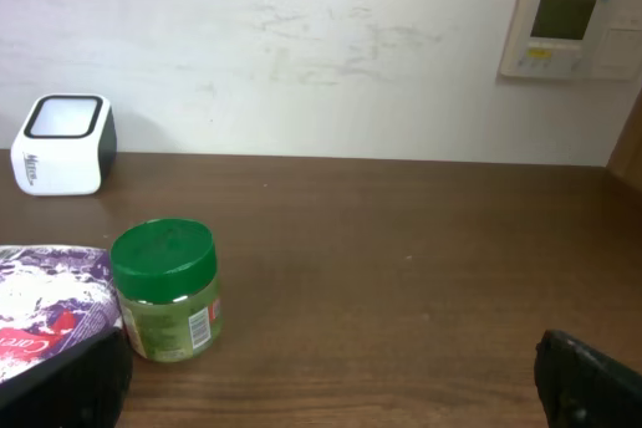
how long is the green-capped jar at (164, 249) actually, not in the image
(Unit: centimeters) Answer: I make the green-capped jar at (164, 249) about 9.9 centimeters.
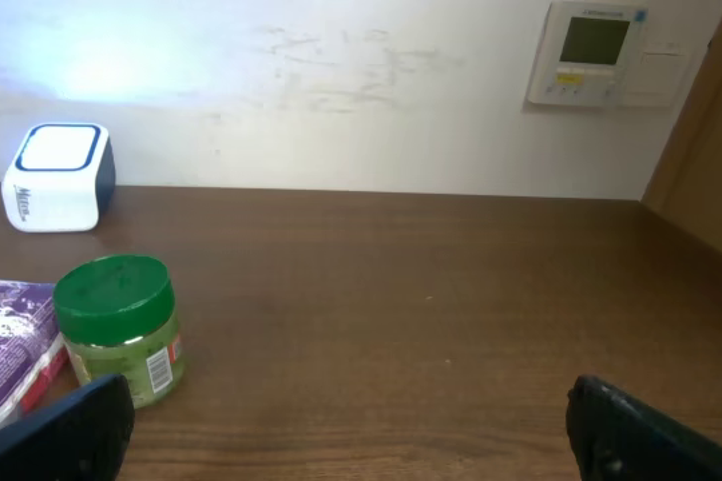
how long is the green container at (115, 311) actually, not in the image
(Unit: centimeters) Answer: I make the green container at (115, 311) about 9.9 centimeters.
